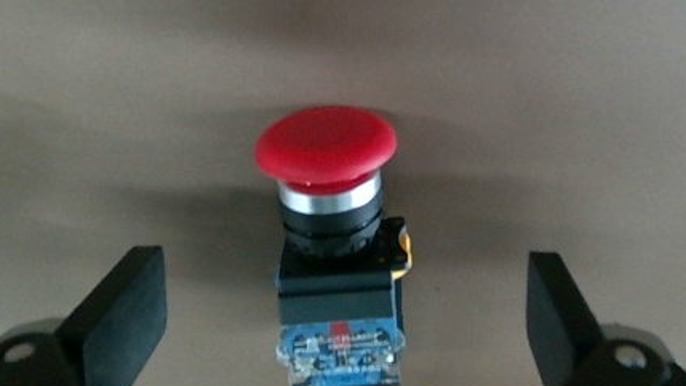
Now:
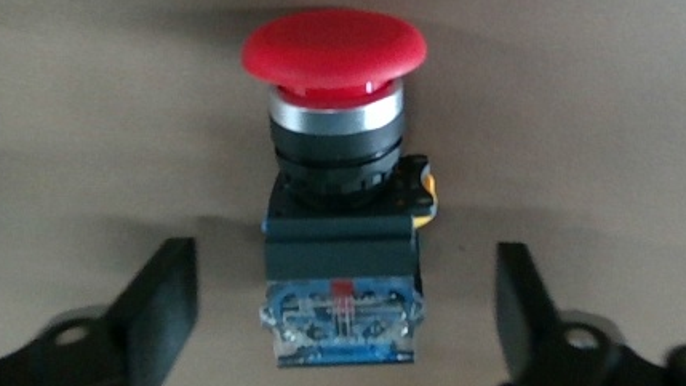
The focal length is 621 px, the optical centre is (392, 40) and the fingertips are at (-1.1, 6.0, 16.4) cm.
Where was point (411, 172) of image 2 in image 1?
[391, 232]
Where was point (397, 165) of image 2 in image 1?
[379, 229]
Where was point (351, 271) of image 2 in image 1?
[347, 315]
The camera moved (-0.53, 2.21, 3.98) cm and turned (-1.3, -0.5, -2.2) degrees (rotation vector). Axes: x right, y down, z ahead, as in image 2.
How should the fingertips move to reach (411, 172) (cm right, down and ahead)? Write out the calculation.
Same point in image 1: (391, 232)
Lens distortion: small
Without the rotation = (391, 232) rotated by (1.3, 0.5, 2.2) degrees = (389, 217)
Disparity in y = 217 - 172 = 45 px
Pixels from centre = 217 - 40 = 177 px
Depth = (focal length · move down - pixels from centre · move ahead) / disparity = (621 · 2.21 - 177 · 3.98) / 45 = (1372.41 - 704.46) / 45 = 667.95 / 45 = 14.8 cm
Right of the camera = (x - centre x) · depth / focal length = (411 - 392) · 14.8 / 621 = 0.5 cm
Down from the camera = (y - centre y) · depth / focal length = (172 - 40) · 14.8 / 621 = 3.1 cm
From the fingertips = (right, down, depth) - fingertips = (0.5, 3.1, 14.8) - (-1.1, 6.0, 16.4) = (1.6, -2.9, -1.6) cm
Is that point where the fingertips would close? no
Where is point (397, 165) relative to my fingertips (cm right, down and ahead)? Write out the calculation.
Same point in image 1: (379, 229)
Lens distortion: small
Without the rotation = (379, 229) rotated by (1.3, 0.5, 2.2) degrees = (378, 213)
Disparity in y = 213 - 165 = 48 px
Pixels from centre = 213 - 40 = 173 px
Depth = (focal length · move down - pixels from centre · move ahead) / disparity = (621 · 2.21 - 173 · 3.98) / 48 = (1372.41 - 688.54) / 48 = 683.87 / 48 = 14.2 cm
Right of the camera = (x - centre x) · depth / focal length = (397 - 392) · 14.2 / 621 = 0.1 cm
Down from the camera = (y - centre y) · depth / focal length = (165 - 40) · 14.2 / 621 = 2.9 cm
From the fingertips = (right, down, depth) - fingertips = (0.1, 2.9, 14.2) - (-1.1, 6.0, 16.4) = (1.2, -3.1, -2.2) cm
Is that point where the fingertips would close? no
